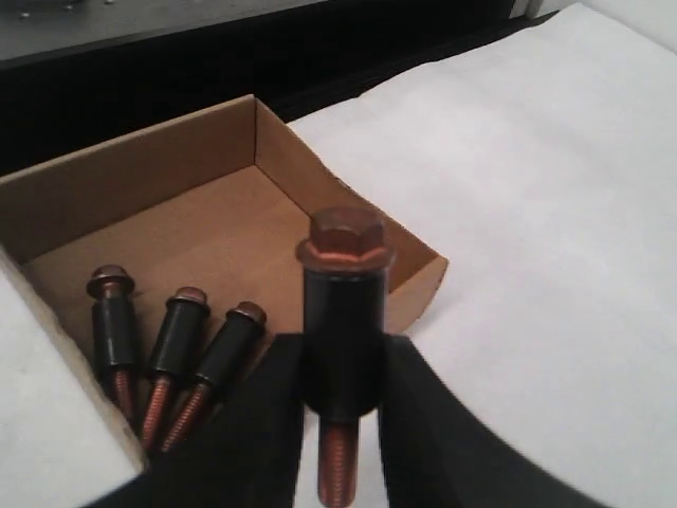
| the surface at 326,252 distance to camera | 10.3 cm. |
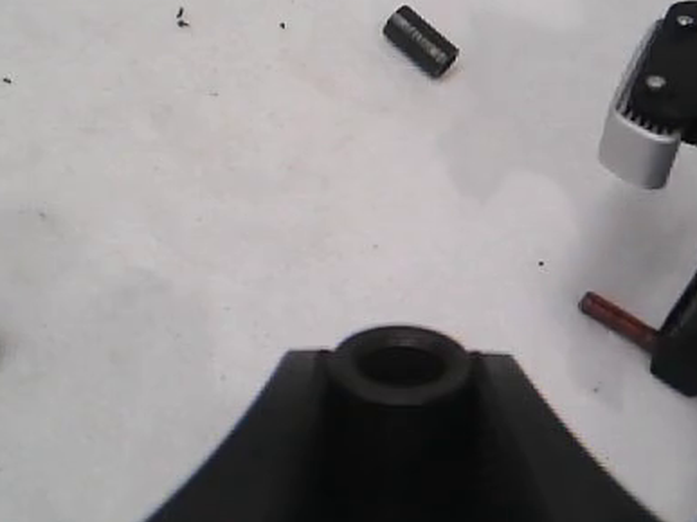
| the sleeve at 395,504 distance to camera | 10.7 cm. |
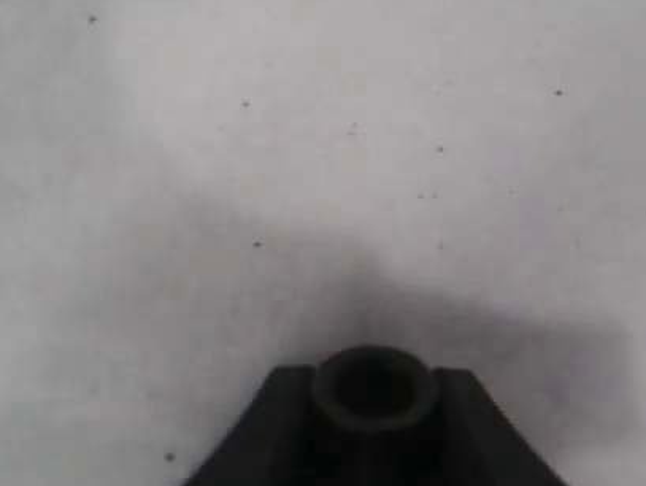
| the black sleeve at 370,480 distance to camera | 10.4 cm. |
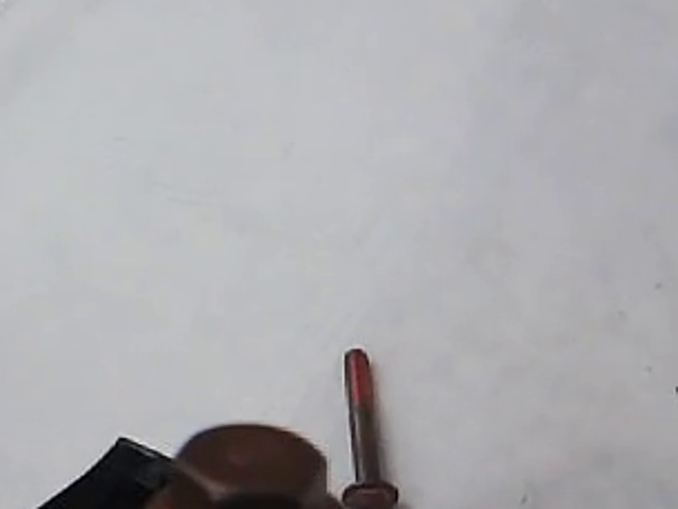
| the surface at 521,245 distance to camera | 44.0 cm. |
